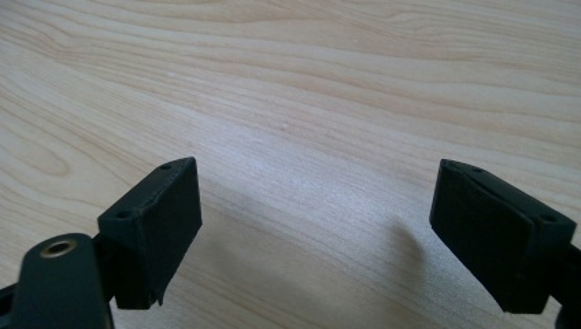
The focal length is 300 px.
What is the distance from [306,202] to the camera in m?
0.117

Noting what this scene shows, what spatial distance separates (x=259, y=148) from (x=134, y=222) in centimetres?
7.1

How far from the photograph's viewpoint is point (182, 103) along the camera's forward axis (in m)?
0.140

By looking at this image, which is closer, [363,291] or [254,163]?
[363,291]

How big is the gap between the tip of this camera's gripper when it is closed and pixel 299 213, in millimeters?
12

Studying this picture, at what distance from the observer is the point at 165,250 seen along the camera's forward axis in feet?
0.241

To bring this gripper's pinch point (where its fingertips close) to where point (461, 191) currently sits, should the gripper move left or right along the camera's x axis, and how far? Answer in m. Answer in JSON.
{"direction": "right", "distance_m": 0.039}

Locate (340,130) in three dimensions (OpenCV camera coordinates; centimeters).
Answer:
(2.3, -1.5, 13.3)

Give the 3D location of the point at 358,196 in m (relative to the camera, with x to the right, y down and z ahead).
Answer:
(0.028, 0.013, 0.119)

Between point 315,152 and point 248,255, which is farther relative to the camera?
point 315,152

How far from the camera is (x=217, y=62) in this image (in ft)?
0.501

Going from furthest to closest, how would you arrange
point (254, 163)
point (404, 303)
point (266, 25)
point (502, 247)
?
point (266, 25)
point (254, 163)
point (404, 303)
point (502, 247)

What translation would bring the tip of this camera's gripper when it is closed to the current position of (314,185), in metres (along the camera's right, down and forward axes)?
(0.001, 0.000, 0.008)

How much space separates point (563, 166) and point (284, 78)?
0.130m

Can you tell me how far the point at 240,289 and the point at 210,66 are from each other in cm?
10.8

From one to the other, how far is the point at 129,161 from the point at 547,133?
0.186 meters

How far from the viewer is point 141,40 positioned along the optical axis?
0.527 ft

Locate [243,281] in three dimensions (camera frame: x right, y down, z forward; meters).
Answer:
(-0.016, 0.040, 0.103)

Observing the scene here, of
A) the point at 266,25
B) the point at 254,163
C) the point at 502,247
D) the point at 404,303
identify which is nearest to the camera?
the point at 502,247

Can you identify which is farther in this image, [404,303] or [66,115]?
[66,115]

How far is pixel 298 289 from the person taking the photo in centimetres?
10.2

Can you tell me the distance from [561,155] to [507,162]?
0.025 metres

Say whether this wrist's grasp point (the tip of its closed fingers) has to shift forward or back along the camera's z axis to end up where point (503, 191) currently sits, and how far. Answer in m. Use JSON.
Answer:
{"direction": "back", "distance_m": 0.038}

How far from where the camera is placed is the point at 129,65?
0.497 ft

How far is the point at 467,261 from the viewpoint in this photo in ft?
0.265

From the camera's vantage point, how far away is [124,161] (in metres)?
0.125

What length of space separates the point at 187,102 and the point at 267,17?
0.073 meters
